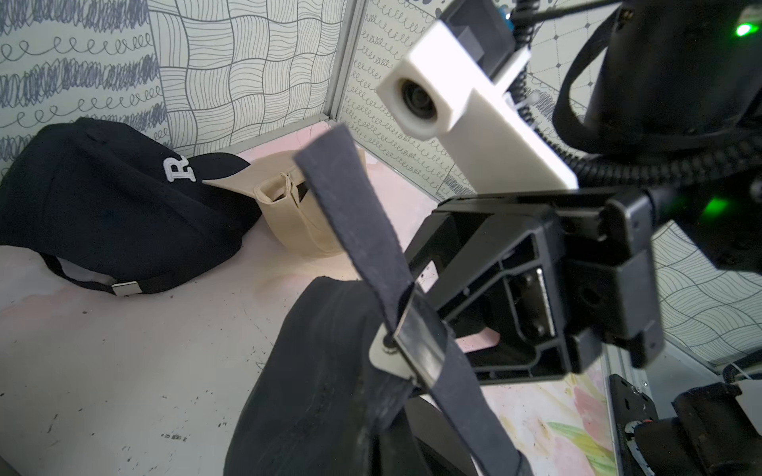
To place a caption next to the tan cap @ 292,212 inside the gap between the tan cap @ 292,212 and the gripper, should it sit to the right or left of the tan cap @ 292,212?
right
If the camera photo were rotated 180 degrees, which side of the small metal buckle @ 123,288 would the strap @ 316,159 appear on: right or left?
left
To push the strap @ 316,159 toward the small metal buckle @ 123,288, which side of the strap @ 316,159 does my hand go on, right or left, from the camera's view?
right
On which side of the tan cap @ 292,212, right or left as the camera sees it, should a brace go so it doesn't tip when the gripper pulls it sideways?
right
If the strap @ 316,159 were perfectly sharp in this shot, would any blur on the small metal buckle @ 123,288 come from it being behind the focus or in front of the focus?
behind the focus
